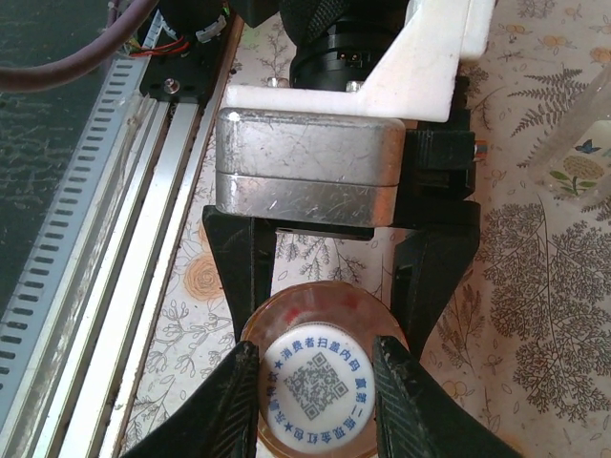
The lateral move that lines the hand up with the bottle located at (571, 164) is 18 centimeters to the right.
The bottle located at (571, 164) lies ahead of the gripper tips, along the gripper axis, by 18 centimeters.
From the fingertips, the distance to the white cap comes to 1 centimeter.
